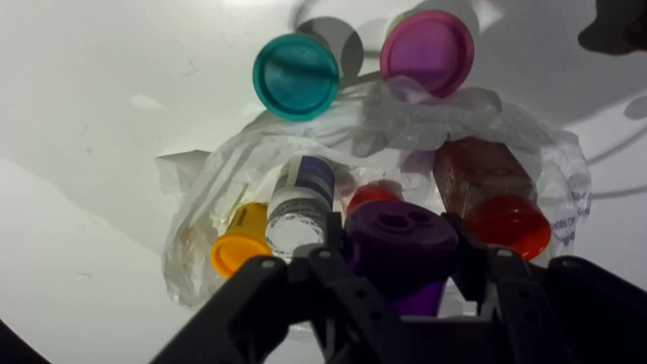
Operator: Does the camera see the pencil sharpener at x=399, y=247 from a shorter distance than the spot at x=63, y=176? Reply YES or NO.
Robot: YES
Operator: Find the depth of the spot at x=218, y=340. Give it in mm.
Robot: around 86mm
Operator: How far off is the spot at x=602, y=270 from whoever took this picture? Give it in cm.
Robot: around 11.6cm
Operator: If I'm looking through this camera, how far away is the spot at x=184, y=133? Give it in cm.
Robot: around 30.3cm
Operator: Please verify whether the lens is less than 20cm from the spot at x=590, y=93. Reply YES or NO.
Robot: NO
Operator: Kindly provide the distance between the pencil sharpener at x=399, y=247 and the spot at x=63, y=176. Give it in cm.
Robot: around 33.3cm
